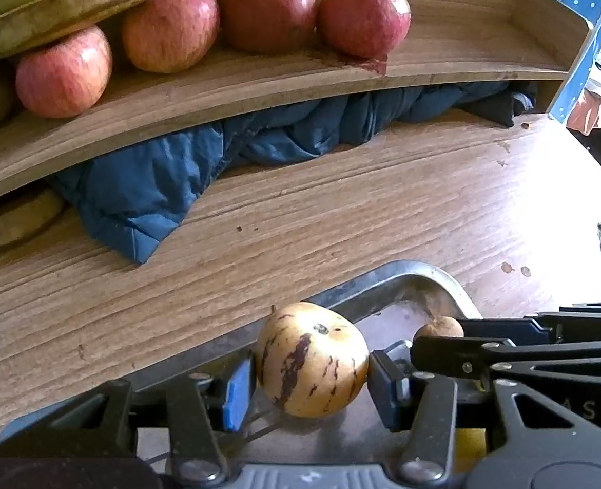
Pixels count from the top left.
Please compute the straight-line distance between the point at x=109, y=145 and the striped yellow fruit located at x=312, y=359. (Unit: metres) 0.170 metres
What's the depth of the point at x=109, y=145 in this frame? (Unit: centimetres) 20.1 centimetres
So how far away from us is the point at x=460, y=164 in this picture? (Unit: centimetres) 30.6 centimetres
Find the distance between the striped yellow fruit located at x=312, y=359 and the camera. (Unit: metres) 0.134 metres
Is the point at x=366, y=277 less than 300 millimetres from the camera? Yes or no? yes
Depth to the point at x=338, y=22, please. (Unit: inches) 9.1 inches
